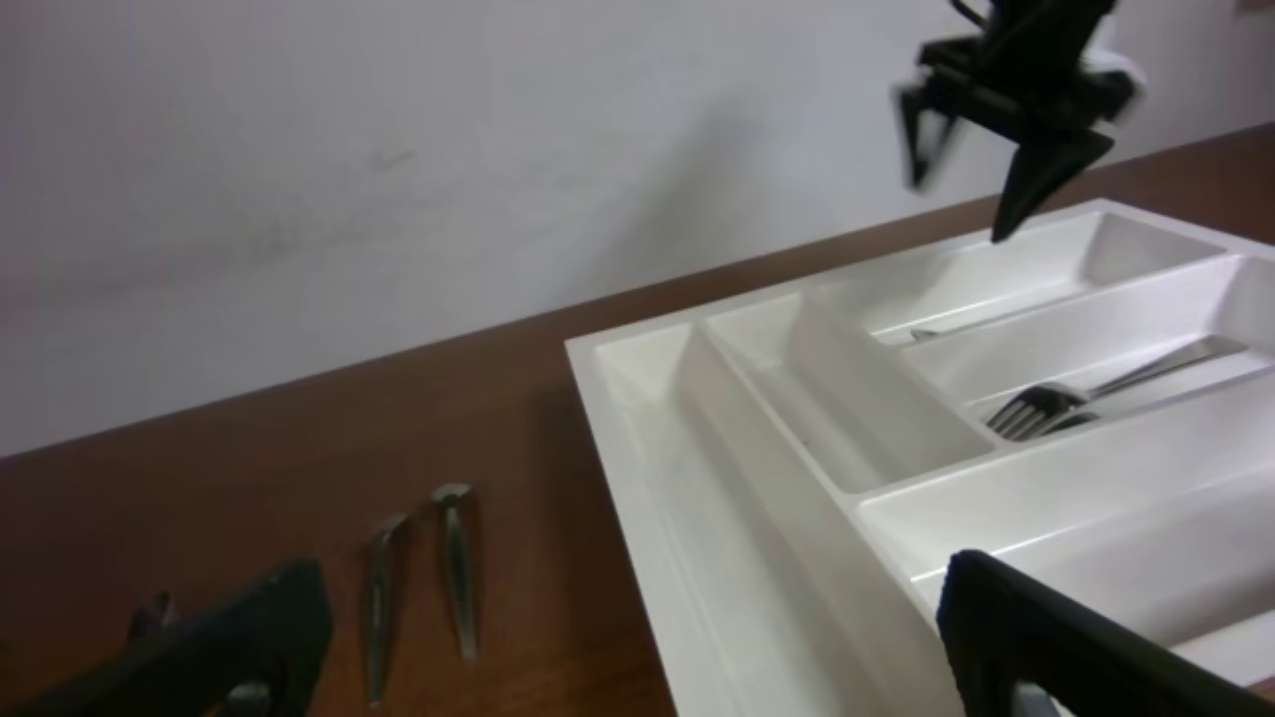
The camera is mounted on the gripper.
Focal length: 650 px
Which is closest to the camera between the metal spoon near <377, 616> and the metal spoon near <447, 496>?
The metal spoon near <377, 616>
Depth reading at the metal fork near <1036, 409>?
About 368 millimeters
